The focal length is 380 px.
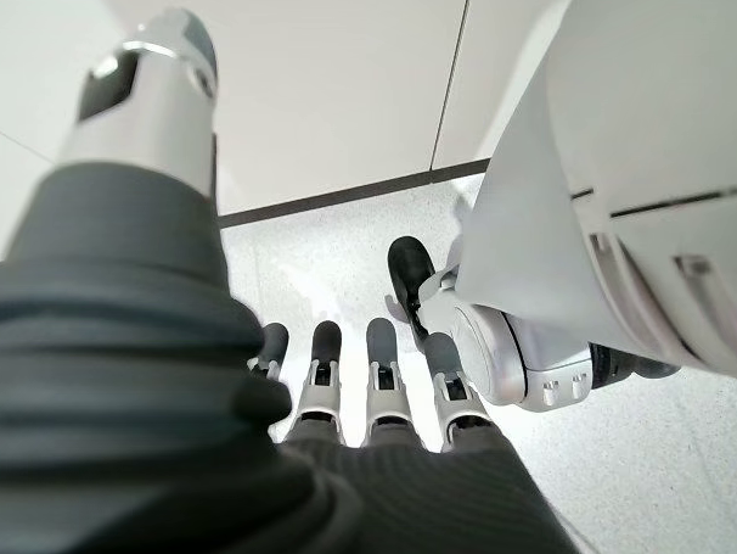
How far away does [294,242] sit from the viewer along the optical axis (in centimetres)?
53.3

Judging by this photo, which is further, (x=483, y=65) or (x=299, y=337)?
(x=299, y=337)

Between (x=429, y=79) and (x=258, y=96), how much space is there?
0.160 m

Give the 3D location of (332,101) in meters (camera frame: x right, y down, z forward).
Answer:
(-0.035, -0.168, 0.356)

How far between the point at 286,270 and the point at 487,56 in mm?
342

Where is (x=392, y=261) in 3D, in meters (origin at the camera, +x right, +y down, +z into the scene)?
(0.032, -0.023, 0.530)

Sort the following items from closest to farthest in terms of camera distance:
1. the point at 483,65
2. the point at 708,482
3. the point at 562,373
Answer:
the point at 562,373 → the point at 483,65 → the point at 708,482

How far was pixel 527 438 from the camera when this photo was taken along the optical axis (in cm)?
48.5

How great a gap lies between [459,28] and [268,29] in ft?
0.499

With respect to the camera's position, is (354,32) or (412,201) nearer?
(354,32)

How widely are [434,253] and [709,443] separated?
38.2 cm

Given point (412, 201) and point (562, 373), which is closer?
point (562, 373)

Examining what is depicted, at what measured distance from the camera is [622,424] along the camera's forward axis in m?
0.494

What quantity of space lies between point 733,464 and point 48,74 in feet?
2.591

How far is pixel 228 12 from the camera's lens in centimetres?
25.2

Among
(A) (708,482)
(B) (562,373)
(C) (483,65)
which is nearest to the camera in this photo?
(B) (562,373)

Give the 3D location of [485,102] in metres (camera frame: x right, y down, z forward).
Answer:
(0.123, -0.185, 0.410)

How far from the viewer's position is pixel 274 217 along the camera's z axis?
53.7 cm

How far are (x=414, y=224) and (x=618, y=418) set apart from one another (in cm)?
33.7

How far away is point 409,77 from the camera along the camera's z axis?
348 mm

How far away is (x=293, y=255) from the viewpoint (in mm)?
530

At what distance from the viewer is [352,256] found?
0.532 m

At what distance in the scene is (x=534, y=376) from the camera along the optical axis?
0.262m
